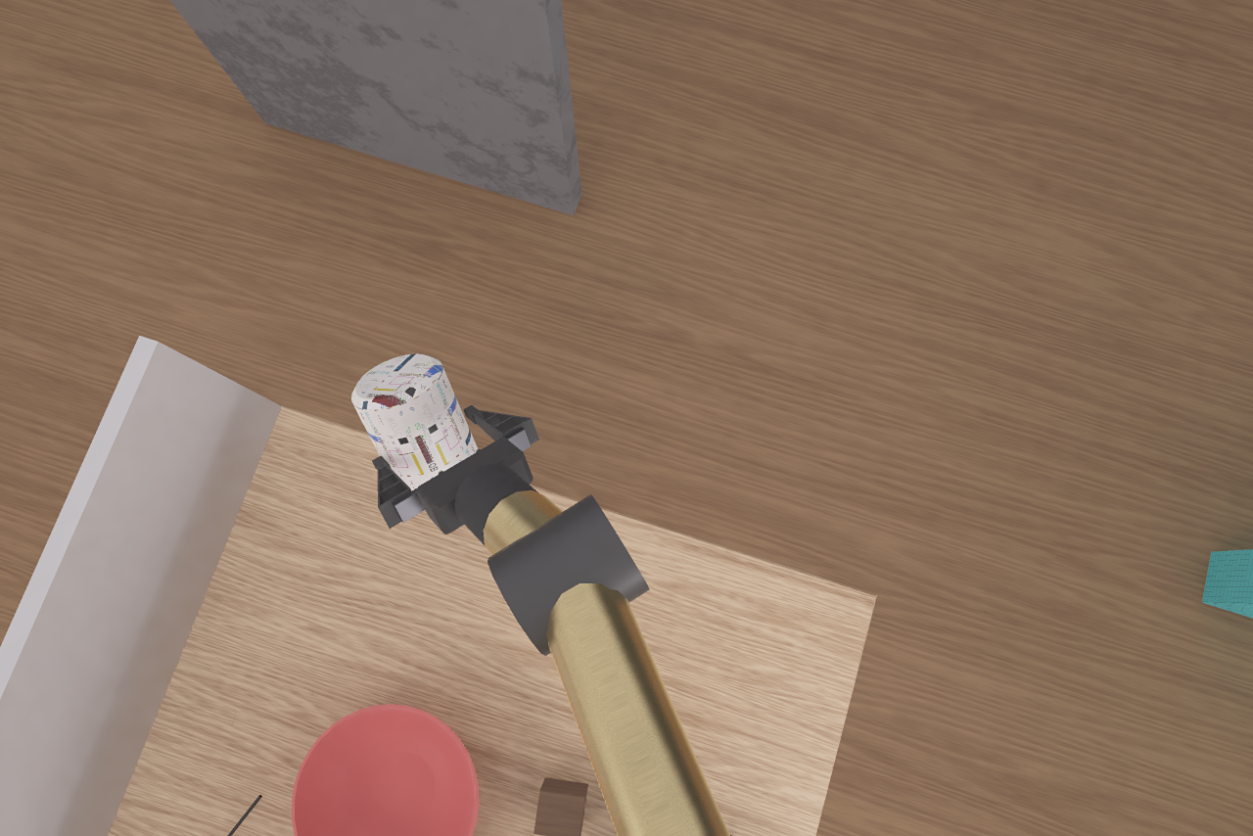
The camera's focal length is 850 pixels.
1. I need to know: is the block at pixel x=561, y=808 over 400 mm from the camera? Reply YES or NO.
YES.
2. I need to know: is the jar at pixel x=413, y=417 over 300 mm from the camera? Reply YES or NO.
YES.
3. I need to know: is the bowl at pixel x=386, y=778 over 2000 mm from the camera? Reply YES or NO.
NO.
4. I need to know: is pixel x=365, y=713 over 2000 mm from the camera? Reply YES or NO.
NO.
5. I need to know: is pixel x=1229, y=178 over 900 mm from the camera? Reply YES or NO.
YES.
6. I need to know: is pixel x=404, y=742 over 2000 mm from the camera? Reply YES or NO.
NO.
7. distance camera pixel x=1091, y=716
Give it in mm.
1809
